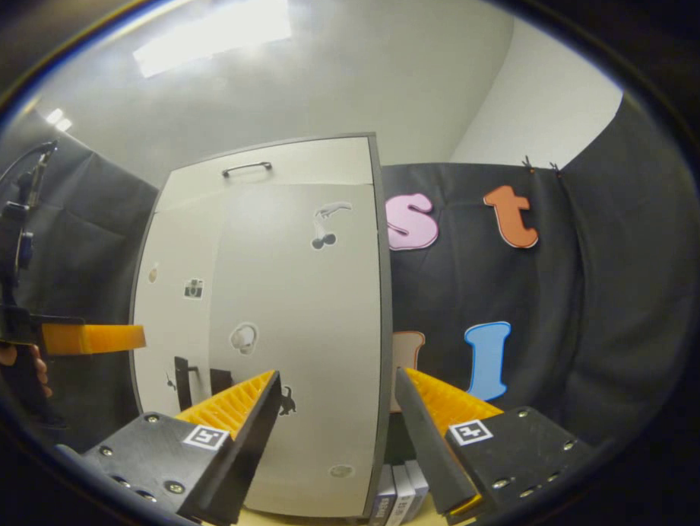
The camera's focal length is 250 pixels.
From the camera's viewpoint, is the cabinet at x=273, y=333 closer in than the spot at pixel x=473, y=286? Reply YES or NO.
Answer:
YES.
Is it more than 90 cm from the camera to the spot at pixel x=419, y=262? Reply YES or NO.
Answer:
NO.
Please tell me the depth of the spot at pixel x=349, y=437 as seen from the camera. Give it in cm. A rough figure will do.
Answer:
23 cm.
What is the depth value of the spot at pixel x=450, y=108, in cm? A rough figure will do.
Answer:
140 cm.
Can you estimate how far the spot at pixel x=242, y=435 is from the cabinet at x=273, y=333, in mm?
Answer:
234 mm.
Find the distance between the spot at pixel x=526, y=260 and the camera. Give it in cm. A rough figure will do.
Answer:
58 cm.
